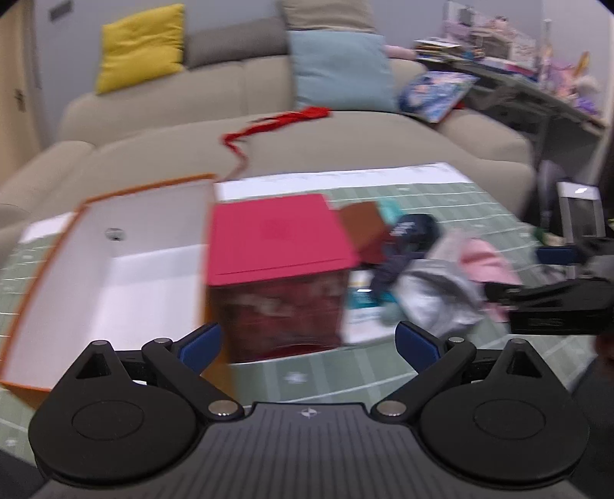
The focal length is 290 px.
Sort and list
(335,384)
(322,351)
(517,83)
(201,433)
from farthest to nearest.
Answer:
1. (517,83)
2. (322,351)
3. (335,384)
4. (201,433)

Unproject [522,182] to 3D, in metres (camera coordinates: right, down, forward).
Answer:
(0.755, -0.258, 0.774)

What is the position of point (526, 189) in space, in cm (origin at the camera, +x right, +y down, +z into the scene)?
(78.5, -23.9, 78.7)

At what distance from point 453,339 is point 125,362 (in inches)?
4.55

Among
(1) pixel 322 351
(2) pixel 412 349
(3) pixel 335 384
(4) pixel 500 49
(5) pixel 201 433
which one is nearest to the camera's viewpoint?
(5) pixel 201 433

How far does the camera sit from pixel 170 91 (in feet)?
3.206

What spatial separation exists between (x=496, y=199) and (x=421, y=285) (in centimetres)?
72.8

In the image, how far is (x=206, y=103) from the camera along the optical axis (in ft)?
3.386

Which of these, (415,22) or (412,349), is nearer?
(412,349)

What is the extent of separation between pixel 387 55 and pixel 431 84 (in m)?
0.342

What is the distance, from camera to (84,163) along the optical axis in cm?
81.1

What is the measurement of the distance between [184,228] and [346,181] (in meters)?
0.337

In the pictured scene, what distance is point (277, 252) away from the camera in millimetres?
224

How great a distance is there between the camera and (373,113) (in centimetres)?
99.6

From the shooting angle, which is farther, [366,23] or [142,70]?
[366,23]

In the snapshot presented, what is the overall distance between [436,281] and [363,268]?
98 millimetres

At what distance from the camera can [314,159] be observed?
2.204 ft

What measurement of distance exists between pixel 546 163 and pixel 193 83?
4.608 ft

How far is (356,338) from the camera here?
0.280 meters

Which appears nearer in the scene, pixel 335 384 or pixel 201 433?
pixel 201 433

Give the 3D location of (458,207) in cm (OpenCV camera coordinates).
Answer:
(29.8, -9.6, 50.6)

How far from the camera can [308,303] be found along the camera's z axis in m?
0.242

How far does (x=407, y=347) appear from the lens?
0.119 metres
